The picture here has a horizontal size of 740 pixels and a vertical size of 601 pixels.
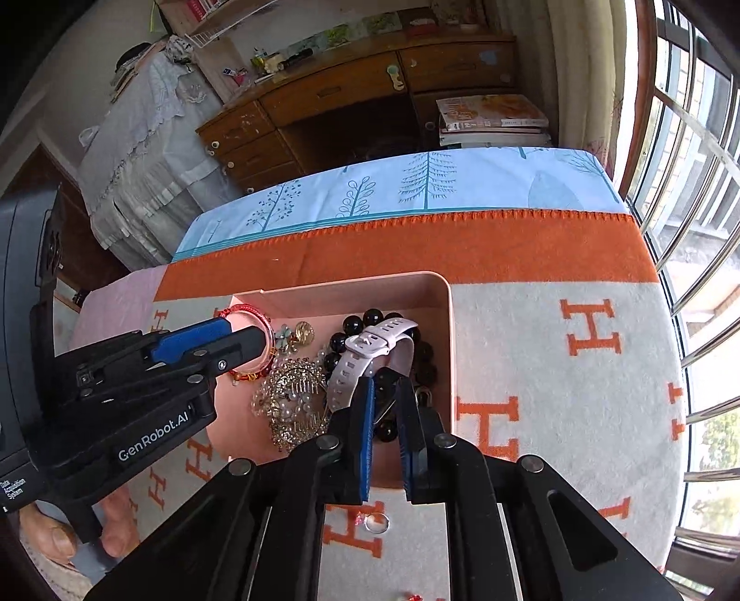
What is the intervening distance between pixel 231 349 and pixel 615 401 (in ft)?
0.791

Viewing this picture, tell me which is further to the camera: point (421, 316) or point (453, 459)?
point (421, 316)

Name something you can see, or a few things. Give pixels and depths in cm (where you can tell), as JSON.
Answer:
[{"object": "pink tray", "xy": [444, 333]}, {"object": "pale pink watch", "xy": [370, 352], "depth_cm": 14.3}, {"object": "gold brooch", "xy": [303, 331], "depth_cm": 23.3}, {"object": "red stone", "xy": [374, 523], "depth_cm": 15.6}]

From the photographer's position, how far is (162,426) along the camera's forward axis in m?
0.066

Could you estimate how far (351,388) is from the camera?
138 mm

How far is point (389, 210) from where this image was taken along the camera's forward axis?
278 mm

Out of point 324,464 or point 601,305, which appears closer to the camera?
point 324,464

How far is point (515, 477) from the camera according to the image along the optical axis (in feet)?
0.202

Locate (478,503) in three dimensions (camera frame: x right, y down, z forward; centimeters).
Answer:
(2.1, 4.1, 5.0)

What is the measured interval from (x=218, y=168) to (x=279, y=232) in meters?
1.111

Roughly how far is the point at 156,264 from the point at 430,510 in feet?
6.654

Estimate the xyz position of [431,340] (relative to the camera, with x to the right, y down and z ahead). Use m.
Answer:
(0.034, 0.016, 0.193)

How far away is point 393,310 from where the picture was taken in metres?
0.217

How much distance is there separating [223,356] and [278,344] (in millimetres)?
115

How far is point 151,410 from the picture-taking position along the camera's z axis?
64 millimetres

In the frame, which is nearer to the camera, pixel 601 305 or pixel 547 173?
pixel 601 305

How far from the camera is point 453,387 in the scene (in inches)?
5.50

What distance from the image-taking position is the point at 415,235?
25.0 cm
